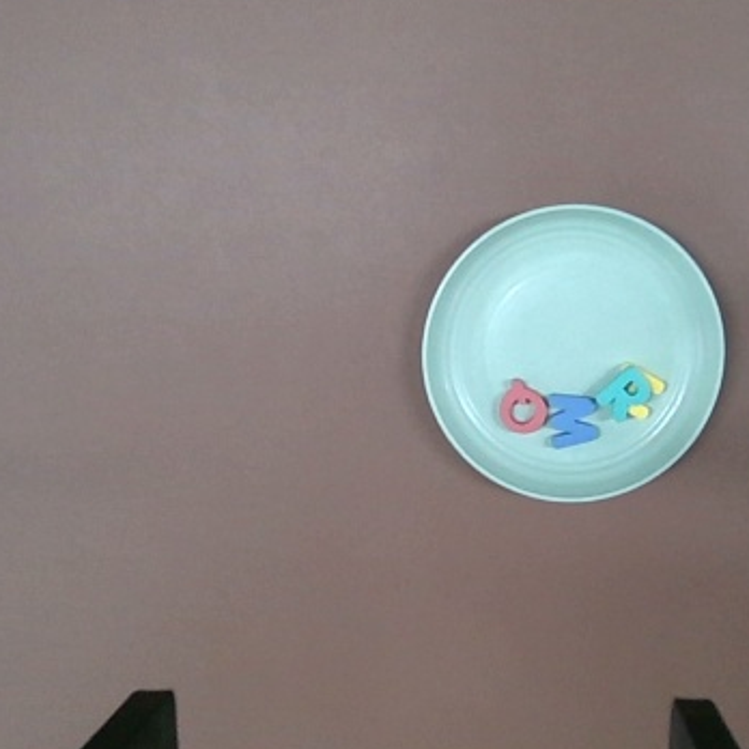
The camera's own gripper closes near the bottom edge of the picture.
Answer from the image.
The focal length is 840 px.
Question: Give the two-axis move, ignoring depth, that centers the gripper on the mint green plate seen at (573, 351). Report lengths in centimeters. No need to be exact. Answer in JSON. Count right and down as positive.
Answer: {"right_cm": 8, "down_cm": -8}

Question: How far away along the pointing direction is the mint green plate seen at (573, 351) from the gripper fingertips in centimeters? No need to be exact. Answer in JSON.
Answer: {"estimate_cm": 42}

